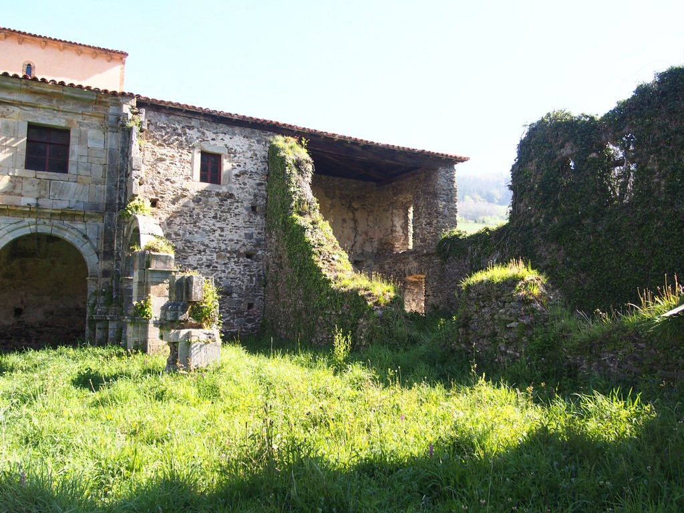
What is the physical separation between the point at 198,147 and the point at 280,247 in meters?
4.09

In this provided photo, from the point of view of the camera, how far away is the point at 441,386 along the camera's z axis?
625 cm

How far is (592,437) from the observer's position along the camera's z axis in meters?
4.17

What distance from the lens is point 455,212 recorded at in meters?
17.1

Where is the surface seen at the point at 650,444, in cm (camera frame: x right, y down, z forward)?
(272, 165, 393)

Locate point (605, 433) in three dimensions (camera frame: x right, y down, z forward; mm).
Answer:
(2517, 1688, 4266)

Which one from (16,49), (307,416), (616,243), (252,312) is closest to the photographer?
(307,416)

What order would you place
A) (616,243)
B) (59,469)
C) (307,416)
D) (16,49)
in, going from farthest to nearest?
(16,49), (616,243), (307,416), (59,469)

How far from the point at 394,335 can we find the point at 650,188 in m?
7.26

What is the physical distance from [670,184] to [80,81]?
20.9 metres

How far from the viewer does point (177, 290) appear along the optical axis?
804 cm

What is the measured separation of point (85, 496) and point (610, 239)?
11.8 meters

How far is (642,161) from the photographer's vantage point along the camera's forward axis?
35.9 feet

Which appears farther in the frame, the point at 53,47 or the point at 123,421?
the point at 53,47

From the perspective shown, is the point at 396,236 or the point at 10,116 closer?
the point at 10,116

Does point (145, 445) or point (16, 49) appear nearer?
point (145, 445)

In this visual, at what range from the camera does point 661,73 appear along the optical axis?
35.6 ft

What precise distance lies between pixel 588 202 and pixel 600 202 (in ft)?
0.95

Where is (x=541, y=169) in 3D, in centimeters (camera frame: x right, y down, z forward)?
(592, -259, 1327)

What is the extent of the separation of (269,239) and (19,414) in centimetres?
945

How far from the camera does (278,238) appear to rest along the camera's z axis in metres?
13.4

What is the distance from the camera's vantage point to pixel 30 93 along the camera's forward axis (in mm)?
12070

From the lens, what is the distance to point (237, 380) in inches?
274
